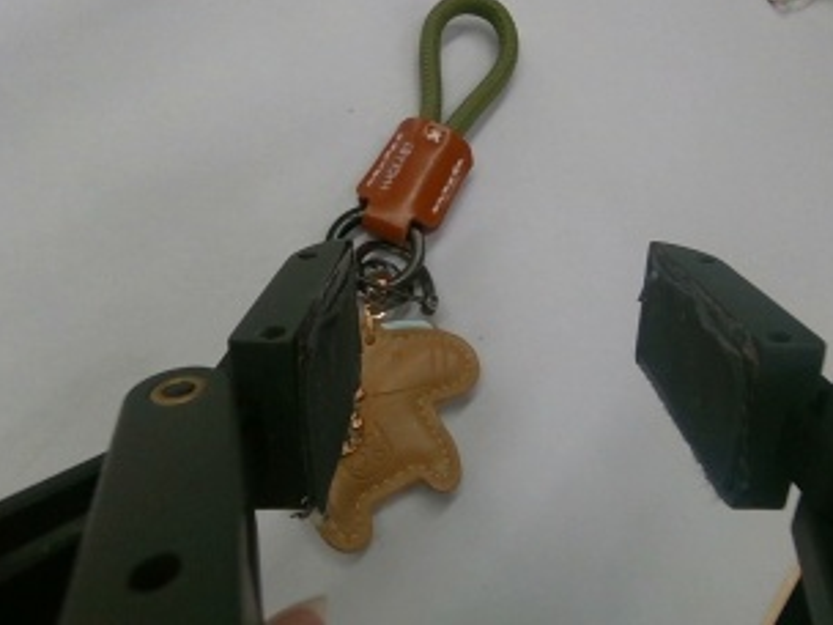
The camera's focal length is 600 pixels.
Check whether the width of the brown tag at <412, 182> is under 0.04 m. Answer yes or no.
yes

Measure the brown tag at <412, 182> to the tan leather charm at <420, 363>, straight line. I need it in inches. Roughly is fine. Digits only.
2

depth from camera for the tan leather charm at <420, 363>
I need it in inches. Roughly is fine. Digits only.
6

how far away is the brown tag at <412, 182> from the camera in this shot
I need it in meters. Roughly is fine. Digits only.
0.17

